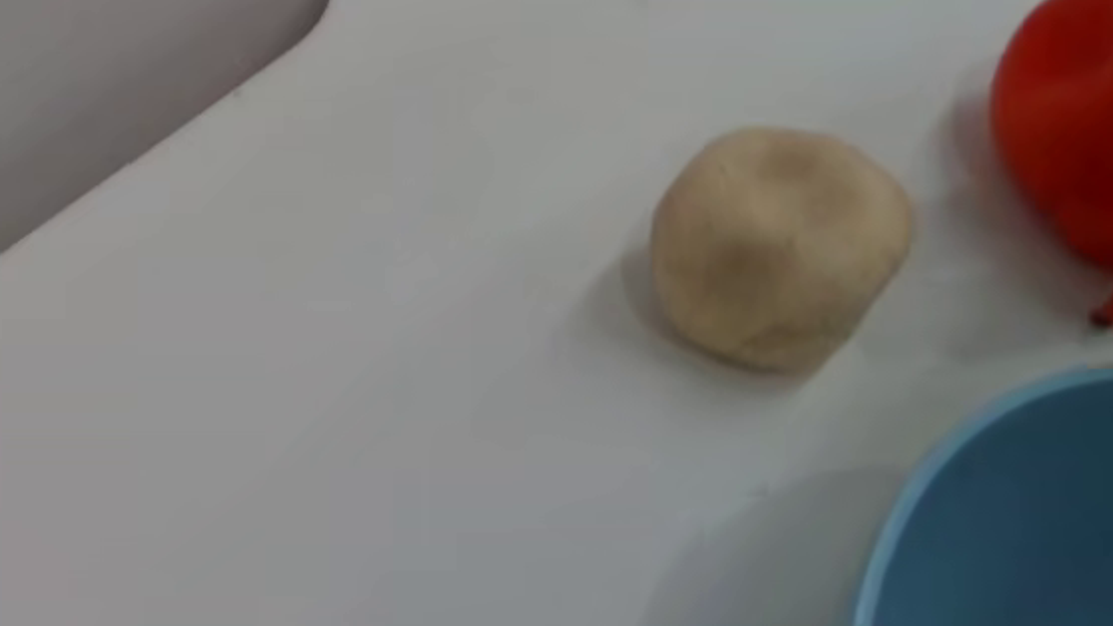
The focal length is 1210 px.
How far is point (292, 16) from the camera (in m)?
0.431
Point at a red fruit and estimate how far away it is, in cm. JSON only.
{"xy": [1074, 78], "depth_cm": 32.4}
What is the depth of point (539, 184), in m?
0.357
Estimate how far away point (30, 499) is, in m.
0.286
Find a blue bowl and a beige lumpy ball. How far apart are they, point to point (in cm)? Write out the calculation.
Blue bowl: pixel (1006, 579), depth ≈ 24.5 cm
Beige lumpy ball: pixel (780, 238), depth ≈ 28.4 cm
Difference across the image ≈ 7.6 cm
Depth difference = 28.4 − 24.5 = 3.9 cm
Straight-line distance = √(difference across the image² + depth difference²) = √(7.6² + 3.9²) = 8.5 cm
